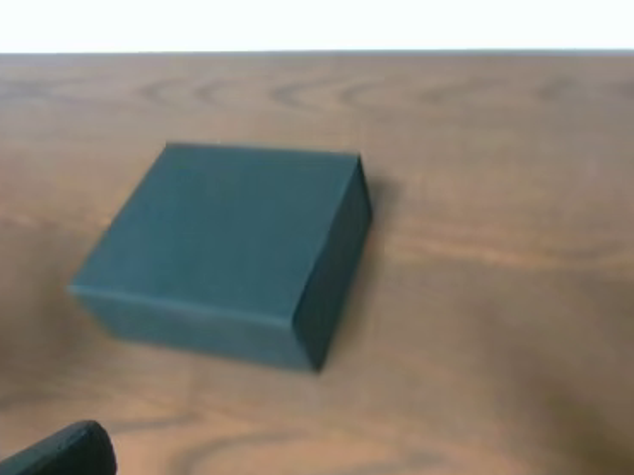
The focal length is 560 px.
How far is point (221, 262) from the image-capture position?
0.449m

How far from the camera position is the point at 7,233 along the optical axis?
0.665m

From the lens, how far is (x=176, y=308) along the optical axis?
435mm

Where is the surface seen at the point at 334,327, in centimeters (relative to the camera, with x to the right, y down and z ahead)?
(1.6, 7.8, 48.0)

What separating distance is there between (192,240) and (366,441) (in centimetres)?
21.5

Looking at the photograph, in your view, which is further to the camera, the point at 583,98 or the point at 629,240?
the point at 583,98

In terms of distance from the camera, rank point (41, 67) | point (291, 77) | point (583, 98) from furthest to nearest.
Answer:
1. point (41, 67)
2. point (291, 77)
3. point (583, 98)

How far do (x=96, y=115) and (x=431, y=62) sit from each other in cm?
45.4

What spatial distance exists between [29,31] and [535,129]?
2.677ft

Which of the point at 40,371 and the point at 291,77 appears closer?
the point at 40,371

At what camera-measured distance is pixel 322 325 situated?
45.3cm

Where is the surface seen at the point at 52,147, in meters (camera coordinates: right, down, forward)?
(-0.339, -0.115, 0.764)

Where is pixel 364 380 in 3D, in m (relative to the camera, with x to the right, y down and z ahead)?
(0.040, 0.116, 0.445)

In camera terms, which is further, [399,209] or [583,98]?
[583,98]

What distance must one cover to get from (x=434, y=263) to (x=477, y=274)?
4.1 centimetres

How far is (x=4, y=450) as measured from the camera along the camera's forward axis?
1.577ft

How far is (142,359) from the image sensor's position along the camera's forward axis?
0.509 metres

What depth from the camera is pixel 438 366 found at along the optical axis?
1.437ft

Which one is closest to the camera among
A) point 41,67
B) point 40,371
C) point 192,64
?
point 40,371

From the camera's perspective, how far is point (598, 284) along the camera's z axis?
451 millimetres

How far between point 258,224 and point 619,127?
0.399 meters

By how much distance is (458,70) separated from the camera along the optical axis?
68.9 centimetres

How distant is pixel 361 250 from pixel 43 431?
1.030ft
